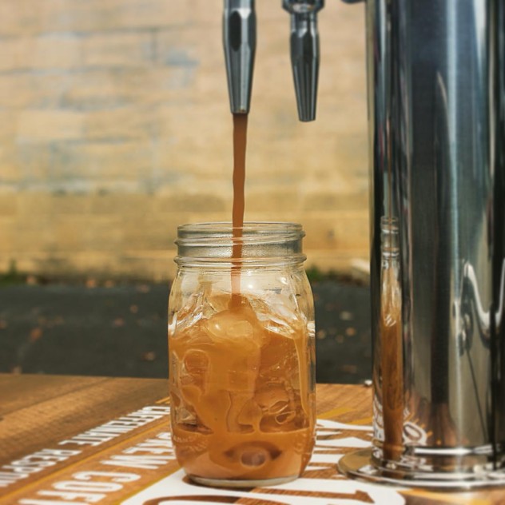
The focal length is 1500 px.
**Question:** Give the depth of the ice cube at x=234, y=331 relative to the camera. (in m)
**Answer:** 0.799 meters

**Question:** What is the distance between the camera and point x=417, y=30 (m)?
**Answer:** 0.767 meters

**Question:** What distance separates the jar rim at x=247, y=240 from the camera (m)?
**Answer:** 0.809 meters

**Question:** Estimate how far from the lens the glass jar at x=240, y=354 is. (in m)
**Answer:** 0.794 meters

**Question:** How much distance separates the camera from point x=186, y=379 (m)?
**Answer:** 0.807 meters

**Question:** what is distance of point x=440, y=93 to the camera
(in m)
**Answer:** 0.766 meters

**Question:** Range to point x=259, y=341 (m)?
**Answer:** 0.799 meters

